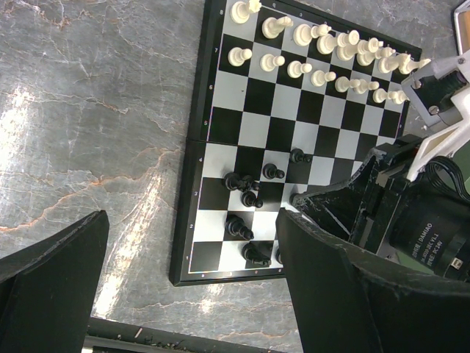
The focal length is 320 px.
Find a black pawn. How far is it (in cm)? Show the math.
Pixel: (237, 229)
Edges: (227, 218), (249, 240)
Apparent size = sqrt((249 - 227)^2 + (240 - 218)^2) = 31 px
Physical size: about 3.1 cm
Depth = focal length * physical size / apparent size = 320 * 3.1 / 31 = 32.0 cm
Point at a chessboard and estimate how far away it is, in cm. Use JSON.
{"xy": [263, 114], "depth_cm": 30.8}
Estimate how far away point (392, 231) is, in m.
0.224
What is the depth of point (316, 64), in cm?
32.1
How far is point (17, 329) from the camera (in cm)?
7.2
